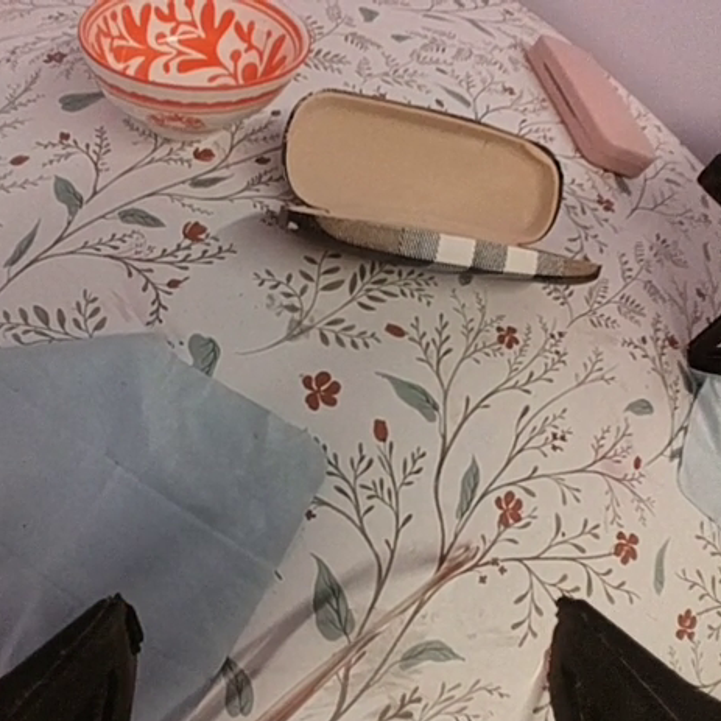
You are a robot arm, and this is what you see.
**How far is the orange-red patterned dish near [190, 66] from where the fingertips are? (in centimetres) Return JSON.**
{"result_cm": 29.0}

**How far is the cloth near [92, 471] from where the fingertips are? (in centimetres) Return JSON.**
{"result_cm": 12.0}

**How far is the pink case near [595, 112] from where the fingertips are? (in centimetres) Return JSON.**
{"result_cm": 42.0}

